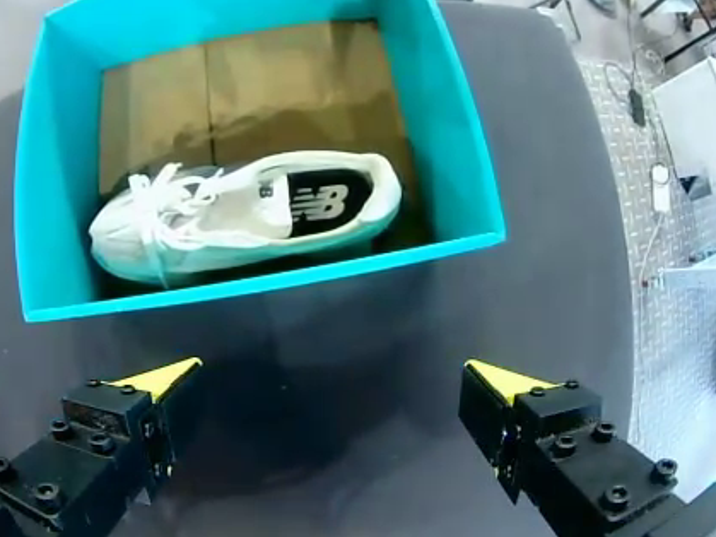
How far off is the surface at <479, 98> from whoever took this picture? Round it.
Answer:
0.39 m
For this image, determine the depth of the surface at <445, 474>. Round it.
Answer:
0.38 m
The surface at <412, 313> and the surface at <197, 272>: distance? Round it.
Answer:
0.22 m
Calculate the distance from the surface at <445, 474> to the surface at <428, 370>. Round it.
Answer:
0.14 m
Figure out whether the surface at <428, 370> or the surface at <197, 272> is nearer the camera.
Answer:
the surface at <197, 272>
